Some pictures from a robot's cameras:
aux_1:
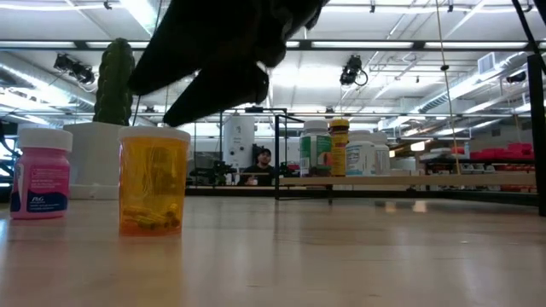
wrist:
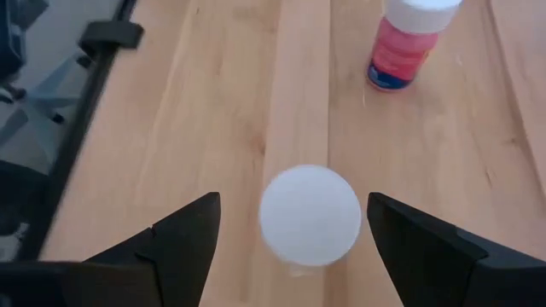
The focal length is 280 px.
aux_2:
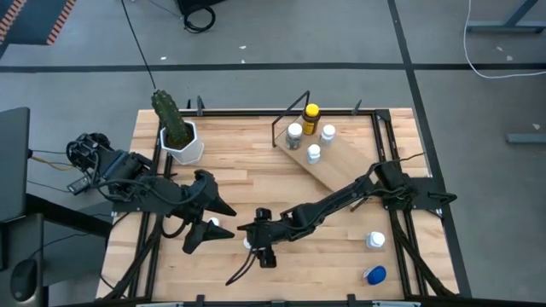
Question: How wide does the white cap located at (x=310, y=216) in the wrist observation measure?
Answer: Approx. 0.045m

